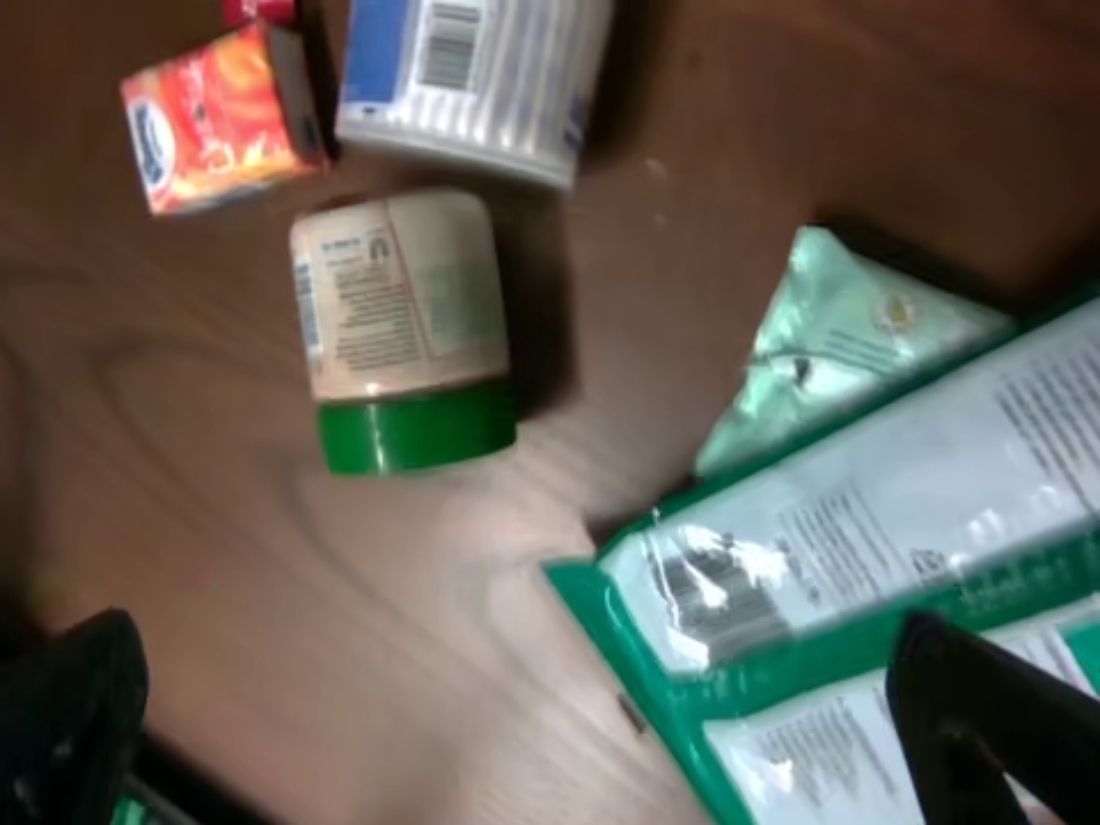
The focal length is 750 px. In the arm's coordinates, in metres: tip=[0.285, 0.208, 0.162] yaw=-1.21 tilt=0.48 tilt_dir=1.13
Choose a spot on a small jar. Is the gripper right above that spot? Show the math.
Small jar: at (399, 289)
Spot straight below the gripper: (680, 467)
Offset right in the picture ≈ -0.073 m
Offset up in the picture ≈ 0.058 m
Picture right, in the arm's axes = (cos(yaw), sin(yaw)) = (cos(-1.21), sin(-1.21)) = (0.353, -0.936)
Picture up, in the arm's axes = (-sin(yaw), cos(yaw)) = (0.936, 0.353)
Move = offset right · picture right + offset up · picture up = -0.073 · (0.353, -0.936) + 0.058 · (0.936, 0.353) = (0.029, 0.089) m
New position = tip + move = (0.285, 0.208) + (0.029, 0.089) = (0.314, 0.297) m
Distance to move = √(0.029² + 0.089²) = 0.094 m
Lined up (within 0.02 m)? 0.094 ≥ 0.02, so no
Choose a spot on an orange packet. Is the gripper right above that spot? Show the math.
Orange packet: at (221, 104)
Spot straight below the gripper: (680, 467)
Offset right in the picture ≈ -0.162 m
Offset up in the picture ≈ 0.129 m
Picture right, in the arm's axes = (cos(yaw), sin(yaw)) = (cos(-1.21), sin(-1.21)) = (0.353, -0.936)
Picture up, in the arm's axes = (-sin(yaw), cos(yaw)) = (0.936, 0.353)
Move = offset right · picture right + offset up · picture up = -0.162 · (0.353, -0.936) + 0.129 · (0.936, 0.353) = (0.064, 0.197) m
New position = tip + move = (0.285, 0.208) + (0.064, 0.197) = (0.349, 0.405) m
Distance to move = √(0.064² + 0.197²) = 0.207 m
Lined up (within 0.02 m)? 0.207 ≥ 0.02, so no
